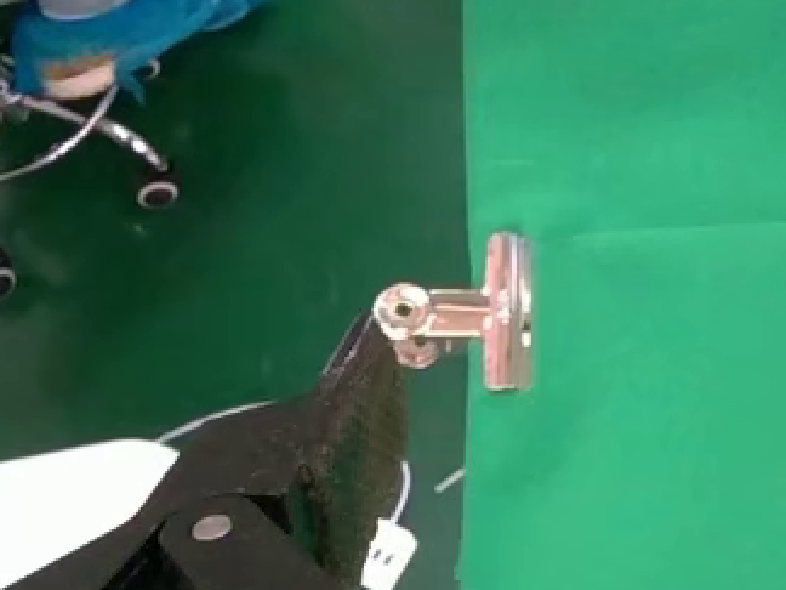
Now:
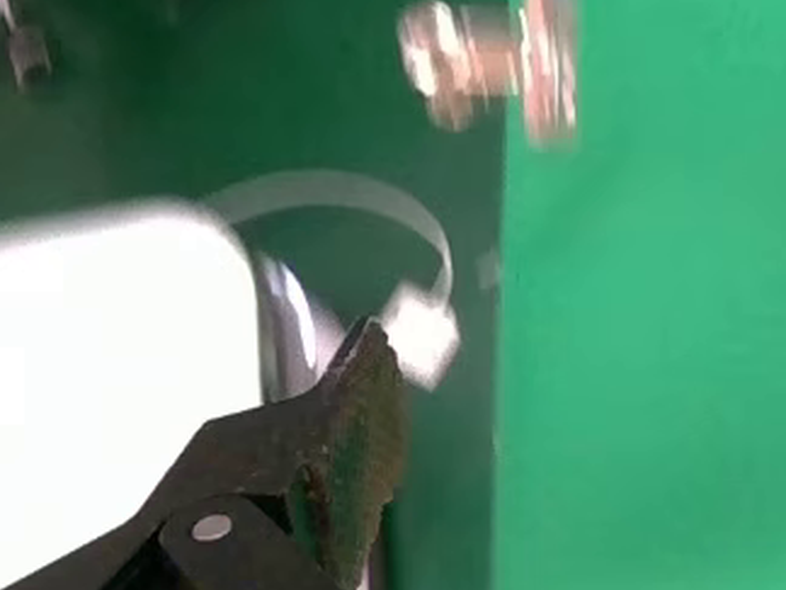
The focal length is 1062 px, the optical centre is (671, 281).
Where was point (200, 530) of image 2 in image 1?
on the gripper
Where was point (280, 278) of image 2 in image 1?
hidden
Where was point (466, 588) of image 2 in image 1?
out of view
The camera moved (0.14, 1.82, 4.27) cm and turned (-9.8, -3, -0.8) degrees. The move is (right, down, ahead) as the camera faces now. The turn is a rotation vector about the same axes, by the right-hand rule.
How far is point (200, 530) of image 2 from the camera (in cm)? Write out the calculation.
Same point in image 1: it moves with the camera, so can't triangulate
Depth by eye ~ 9.8 cm
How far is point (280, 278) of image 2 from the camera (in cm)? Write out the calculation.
Same point in image 1: hidden, so can't triangulate
Depth by eye ~ 39.6 cm
